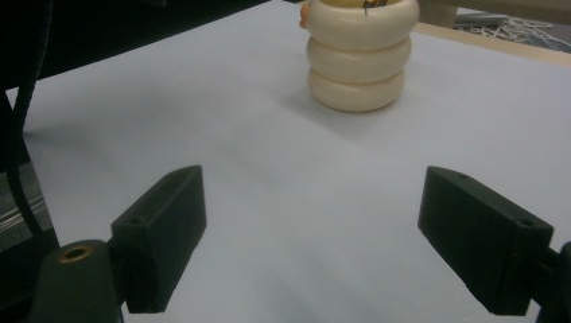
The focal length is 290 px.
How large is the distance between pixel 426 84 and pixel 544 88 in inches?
4.59

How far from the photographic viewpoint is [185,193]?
84 millimetres

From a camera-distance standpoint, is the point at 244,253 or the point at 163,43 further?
the point at 163,43

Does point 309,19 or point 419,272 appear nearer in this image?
point 419,272

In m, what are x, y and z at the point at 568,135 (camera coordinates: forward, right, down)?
(0.253, 0.247, -0.023)

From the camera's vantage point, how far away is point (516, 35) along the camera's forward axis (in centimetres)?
175.1

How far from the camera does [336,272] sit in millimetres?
183

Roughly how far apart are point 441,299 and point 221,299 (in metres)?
0.128

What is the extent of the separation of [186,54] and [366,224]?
0.373 metres

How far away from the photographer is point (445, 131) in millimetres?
271

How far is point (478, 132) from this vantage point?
26.6cm

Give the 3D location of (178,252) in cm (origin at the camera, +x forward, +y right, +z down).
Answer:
(7.8, -2.9, 2.4)

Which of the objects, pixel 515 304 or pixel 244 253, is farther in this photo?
pixel 244 253

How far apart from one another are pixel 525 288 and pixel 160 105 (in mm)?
353

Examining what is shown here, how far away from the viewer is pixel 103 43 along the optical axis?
462 mm

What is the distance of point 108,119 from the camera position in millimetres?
330

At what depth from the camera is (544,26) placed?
1800 mm
